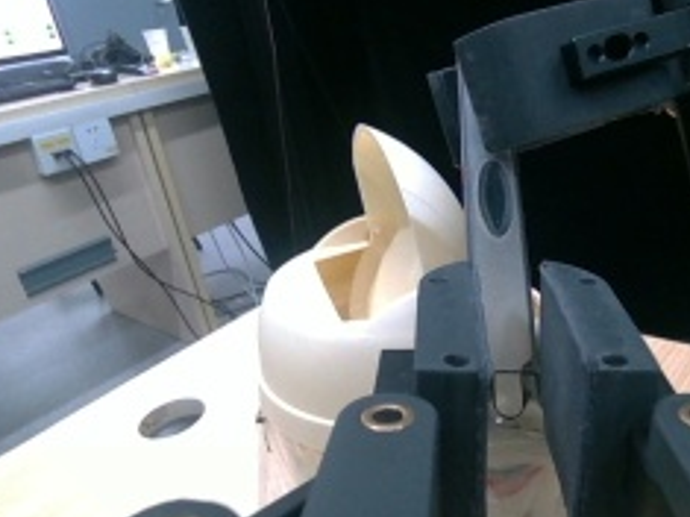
the depth at the spot at pixel column 253, row 445? In metres, please. Leave out the unit.
Answer: 0.46
the depth at the spot at pixel column 162, row 242? In metres, please. Leave out the unit.
Answer: 1.68
the depth at the spot at pixel column 10, row 54? In metres, please. Leave out the unit.
Answer: 1.69
the depth at the spot at pixel column 215, row 418? In metres, please. Leave out the unit.
Answer: 0.50
the depth at the spot at pixel column 571, row 33? In metres, please. Leave out the unit.
Answer: 0.12
the depth at the spot at pixel column 277, row 189? In metres, please. Leave out the unit.
Answer: 1.58
